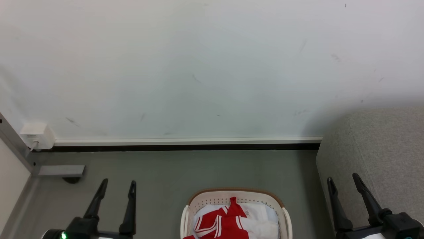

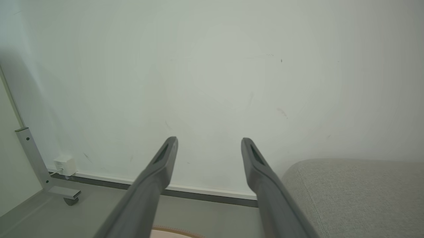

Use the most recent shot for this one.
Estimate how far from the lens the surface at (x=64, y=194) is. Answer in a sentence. I'd say 28.2 in.
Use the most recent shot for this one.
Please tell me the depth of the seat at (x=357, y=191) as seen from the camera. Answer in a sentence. I'd estimate 12.3 in.
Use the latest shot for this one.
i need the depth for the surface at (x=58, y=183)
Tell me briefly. 34.3 in, roughly.
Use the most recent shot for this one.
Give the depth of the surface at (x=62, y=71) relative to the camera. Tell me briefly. Close to 26.1 in.
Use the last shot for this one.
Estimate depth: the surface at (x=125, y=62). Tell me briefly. Close to 23.4 in.
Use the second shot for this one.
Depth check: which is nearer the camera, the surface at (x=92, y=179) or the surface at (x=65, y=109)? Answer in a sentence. The surface at (x=65, y=109) sits closer.
